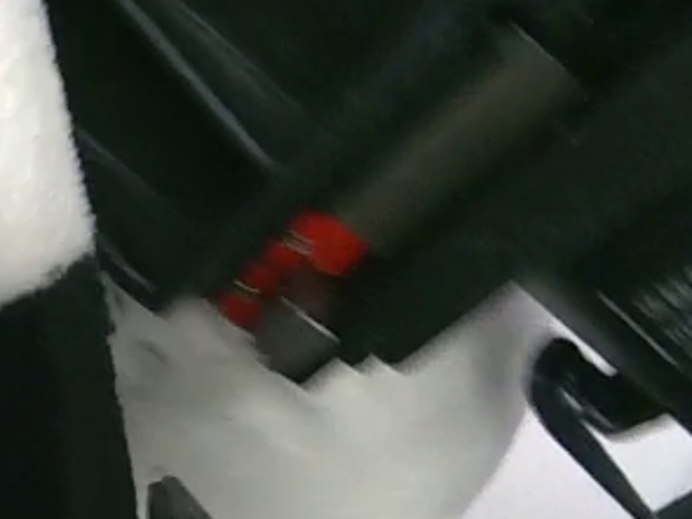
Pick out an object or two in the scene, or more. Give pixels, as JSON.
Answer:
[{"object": "pillow", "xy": [310, 468]}]

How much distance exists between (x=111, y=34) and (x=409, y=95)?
0.111ft

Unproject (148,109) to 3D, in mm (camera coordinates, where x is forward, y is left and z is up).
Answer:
(114, 22, 17)

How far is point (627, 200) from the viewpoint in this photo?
0.356 feet

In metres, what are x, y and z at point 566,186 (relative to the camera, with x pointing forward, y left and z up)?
(0.108, -0.021, 0.007)

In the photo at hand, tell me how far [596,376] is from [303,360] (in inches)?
1.59

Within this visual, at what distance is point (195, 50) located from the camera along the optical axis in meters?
0.112

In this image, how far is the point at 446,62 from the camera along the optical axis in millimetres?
104

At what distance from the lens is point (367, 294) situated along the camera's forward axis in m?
0.116

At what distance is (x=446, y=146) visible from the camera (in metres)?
0.108

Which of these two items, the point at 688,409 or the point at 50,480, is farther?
the point at 688,409

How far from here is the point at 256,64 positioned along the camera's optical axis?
11.1cm

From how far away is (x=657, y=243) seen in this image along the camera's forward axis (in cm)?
11.6

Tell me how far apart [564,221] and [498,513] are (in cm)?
29.9

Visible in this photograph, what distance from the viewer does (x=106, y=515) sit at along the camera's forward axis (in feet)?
0.342
